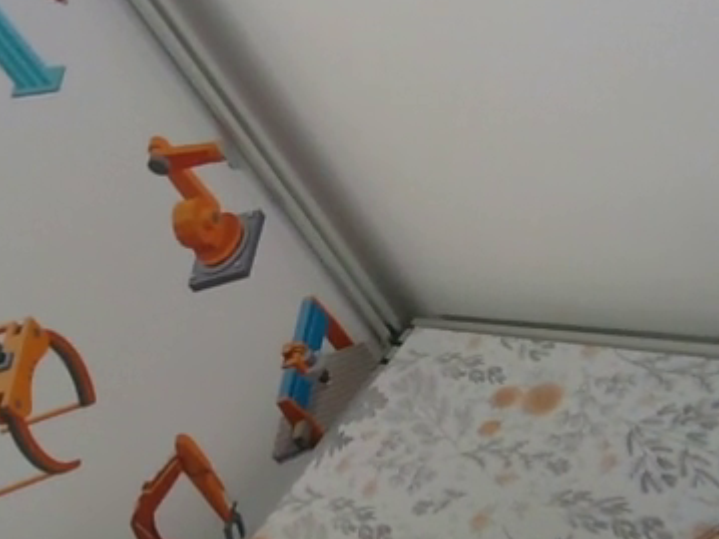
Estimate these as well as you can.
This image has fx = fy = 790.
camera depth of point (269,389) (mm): 926
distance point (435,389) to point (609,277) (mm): 207
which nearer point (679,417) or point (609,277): point (679,417)
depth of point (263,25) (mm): 830
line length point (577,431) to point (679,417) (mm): 83
